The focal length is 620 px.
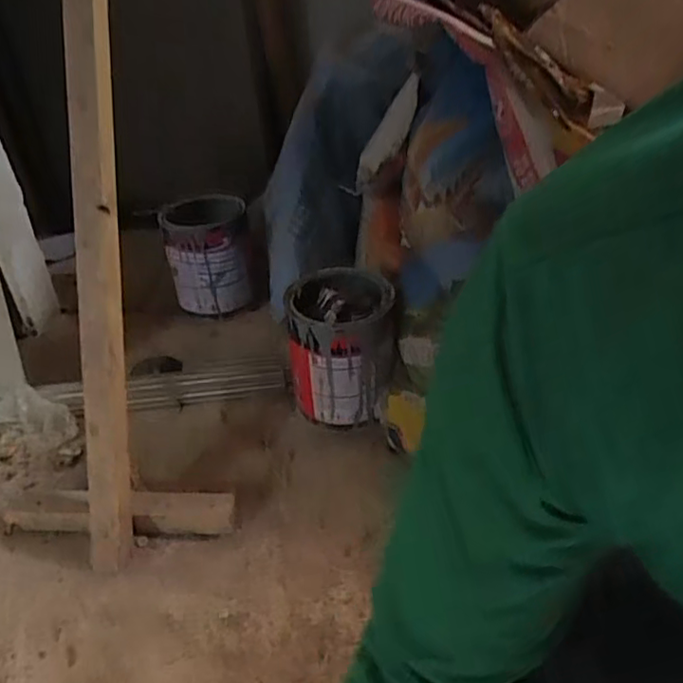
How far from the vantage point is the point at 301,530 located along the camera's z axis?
2.739 feet

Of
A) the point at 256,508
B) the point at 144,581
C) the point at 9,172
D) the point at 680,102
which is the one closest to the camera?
the point at 680,102

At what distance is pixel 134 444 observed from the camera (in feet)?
3.289

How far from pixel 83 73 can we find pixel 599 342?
64.6 centimetres

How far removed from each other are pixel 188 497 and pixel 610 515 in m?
0.662

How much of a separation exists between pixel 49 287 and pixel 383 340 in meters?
0.713

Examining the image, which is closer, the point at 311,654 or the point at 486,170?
the point at 311,654

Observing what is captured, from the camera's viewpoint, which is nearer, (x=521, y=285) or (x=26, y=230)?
(x=521, y=285)

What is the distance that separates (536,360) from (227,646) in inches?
23.73

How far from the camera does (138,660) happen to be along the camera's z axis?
689 millimetres

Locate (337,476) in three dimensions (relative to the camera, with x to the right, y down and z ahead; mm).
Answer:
(-6, 198, 917)

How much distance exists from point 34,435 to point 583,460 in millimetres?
929

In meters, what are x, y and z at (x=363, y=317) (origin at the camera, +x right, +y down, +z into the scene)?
(0.032, -0.034, 0.884)

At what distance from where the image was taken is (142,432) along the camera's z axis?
3.306 feet

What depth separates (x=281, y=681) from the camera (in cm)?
66.7

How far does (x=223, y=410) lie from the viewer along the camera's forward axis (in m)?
1.035

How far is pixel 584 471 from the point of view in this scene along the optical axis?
0.248 metres

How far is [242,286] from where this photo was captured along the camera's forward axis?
1.210 metres

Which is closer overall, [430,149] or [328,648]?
[328,648]

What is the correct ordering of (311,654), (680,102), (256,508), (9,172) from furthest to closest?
(9,172) > (256,508) > (311,654) > (680,102)

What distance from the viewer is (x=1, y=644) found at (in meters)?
0.710

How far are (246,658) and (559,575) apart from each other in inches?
19.92

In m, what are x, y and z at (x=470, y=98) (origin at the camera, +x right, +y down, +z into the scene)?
(0.159, -0.300, 0.770)
